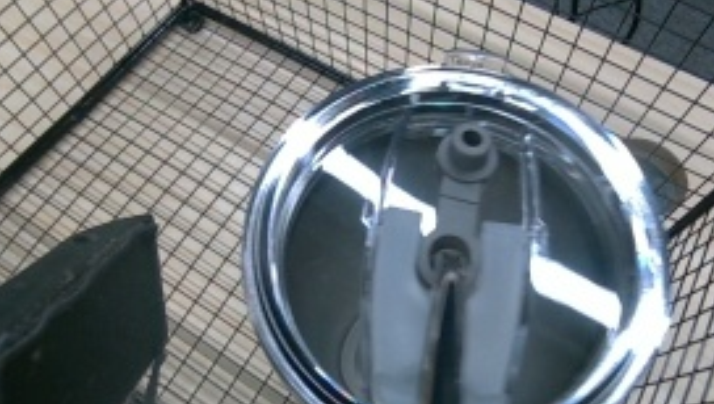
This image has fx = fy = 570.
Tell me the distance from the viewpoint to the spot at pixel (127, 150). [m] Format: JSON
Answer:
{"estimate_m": 0.331}
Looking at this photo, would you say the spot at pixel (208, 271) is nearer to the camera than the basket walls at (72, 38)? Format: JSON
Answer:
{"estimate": true}
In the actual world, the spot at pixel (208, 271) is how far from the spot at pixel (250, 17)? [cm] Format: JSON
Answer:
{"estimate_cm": 17.0}
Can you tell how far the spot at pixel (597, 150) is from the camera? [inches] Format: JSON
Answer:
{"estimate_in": 5.0}
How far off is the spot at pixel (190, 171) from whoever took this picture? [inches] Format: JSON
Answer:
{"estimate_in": 12.7}
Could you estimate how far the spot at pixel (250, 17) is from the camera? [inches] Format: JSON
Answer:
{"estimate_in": 14.5}
